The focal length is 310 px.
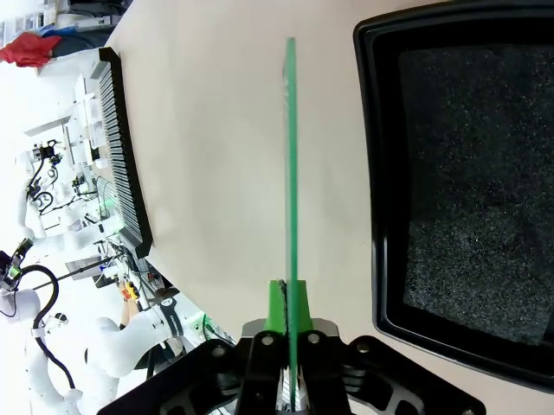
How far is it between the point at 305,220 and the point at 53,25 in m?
4.044

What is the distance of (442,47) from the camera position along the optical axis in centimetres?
12.6

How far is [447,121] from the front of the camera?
5.46 inches

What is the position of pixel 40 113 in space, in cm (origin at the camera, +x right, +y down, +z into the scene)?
(-371.6, -155.3, 363.3)

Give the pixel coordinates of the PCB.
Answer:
[290,165]

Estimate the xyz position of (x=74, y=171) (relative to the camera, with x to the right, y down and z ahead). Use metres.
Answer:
(-2.518, -0.516, 3.236)

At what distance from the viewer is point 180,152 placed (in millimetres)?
424

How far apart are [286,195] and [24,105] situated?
527.1cm

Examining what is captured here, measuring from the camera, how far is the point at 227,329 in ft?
1.649

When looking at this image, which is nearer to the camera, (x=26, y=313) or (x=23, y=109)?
(x=26, y=313)

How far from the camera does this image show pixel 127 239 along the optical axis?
28.20 inches

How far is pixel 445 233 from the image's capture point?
158 millimetres

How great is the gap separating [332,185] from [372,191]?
68 millimetres

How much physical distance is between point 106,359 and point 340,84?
2.880 feet

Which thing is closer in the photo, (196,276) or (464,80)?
(464,80)

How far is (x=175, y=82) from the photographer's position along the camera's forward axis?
1.234ft

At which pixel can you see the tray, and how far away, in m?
[389, 166], 0.160 m

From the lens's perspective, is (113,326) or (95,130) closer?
(113,326)

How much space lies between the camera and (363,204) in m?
0.216
